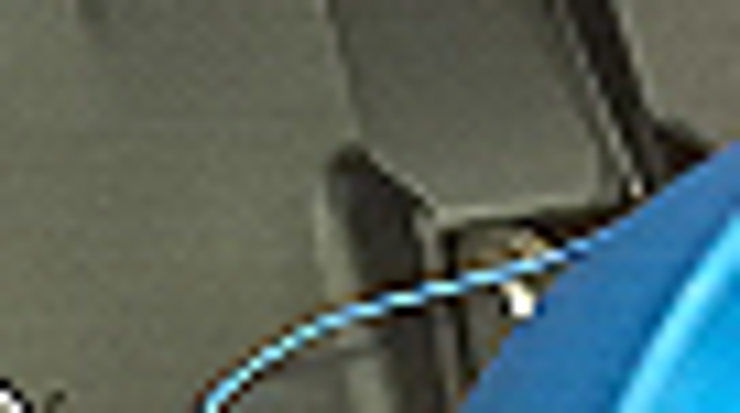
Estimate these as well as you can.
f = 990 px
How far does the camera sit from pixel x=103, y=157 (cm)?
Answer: In this image, the depth of pixel x=103, y=157 is roughly 45.0 cm.
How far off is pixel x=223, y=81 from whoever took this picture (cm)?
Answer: Pixel x=223, y=81 sits 48.8 cm from the camera.
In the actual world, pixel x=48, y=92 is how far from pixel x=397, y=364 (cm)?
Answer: The actual distance between pixel x=48, y=92 and pixel x=397, y=364 is close to 20.5 cm.
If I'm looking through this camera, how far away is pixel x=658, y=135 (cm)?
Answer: Looking through the camera, pixel x=658, y=135 is about 61.7 cm away.
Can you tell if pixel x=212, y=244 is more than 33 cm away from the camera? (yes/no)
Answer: Yes
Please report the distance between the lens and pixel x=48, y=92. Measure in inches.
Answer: In this image, the depth of pixel x=48, y=92 is roughly 17.7 in.
